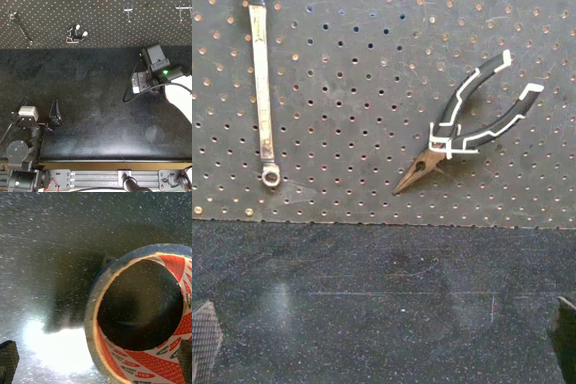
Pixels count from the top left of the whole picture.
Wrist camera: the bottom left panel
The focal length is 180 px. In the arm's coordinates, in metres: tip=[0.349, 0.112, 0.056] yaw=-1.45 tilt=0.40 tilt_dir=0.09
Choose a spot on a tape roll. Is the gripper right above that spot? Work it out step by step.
Tape roll: pixel (162, 314)
Spot straight below the gripper: (98, 343)
Error right in the image: about 0.055 m
Error up in the image: about 0.004 m
Image right, in the arm's axes = (cos(yaw), sin(yaw)) = (cos(-1.45), sin(-1.45)) = (0.121, -0.993)
Image up, in the arm's axes = (-sin(yaw), cos(yaw)) = (0.993, 0.121)
Move = error right * image right + error up * image up = 0.055 * (0.121, -0.993) + 0.004 * (0.993, 0.121) = (0.011, -0.054) m
New position = tip + move = (0.349, 0.112) + (0.011, -0.054) = (0.360, 0.058) m
Length of the move = sqrt(0.011^2 + (-0.054)^2) = 0.055 m
Lined up (within 0.02 m)? 0.055 >= 0.02, so no
